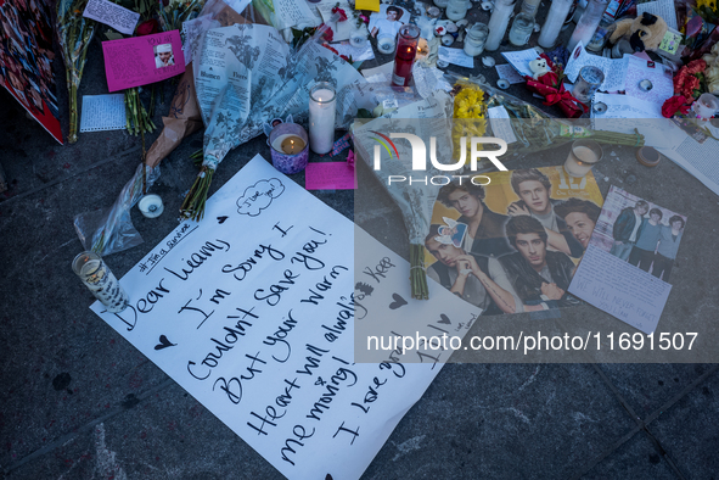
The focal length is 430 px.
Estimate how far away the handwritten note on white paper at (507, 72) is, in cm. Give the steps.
Opposite edges: (495, 64), (524, 81)
Actual size ≈ 11.7 cm
Size in pixels = √((524 - 495)² + (81 - 64)²) = 34 px
Distance from the camera = focal length · actual size / size in pixels = 430 · 11.7 / 34 = 148.0 cm
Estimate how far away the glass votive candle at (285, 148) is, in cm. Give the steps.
Opposite edges: (287, 122), (287, 174)
Actual size ≈ 14.9 cm
Size in pixels = 174 - 122 = 52 px
Distance from the camera = focal length · actual size / size in pixels = 430 · 14.9 / 52 = 123.2 cm
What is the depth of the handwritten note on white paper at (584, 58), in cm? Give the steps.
Opposite edges: (568, 60), (625, 81)
Actual size ≈ 21.5 cm
Size in pixels = √((625 - 568)² + (81 - 60)²) = 61 px
Distance from the camera = focal length · actual size / size in pixels = 430 · 21.5 / 61 = 151.6 cm
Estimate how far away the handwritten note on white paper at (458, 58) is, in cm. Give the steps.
Opposite edges: (438, 52), (473, 60)
Actual size ≈ 12.8 cm
Size in pixels = √((473 - 438)² + (60 - 52)²) = 36 px
Distance from the camera = focal length · actual size / size in pixels = 430 · 12.8 / 36 = 152.9 cm
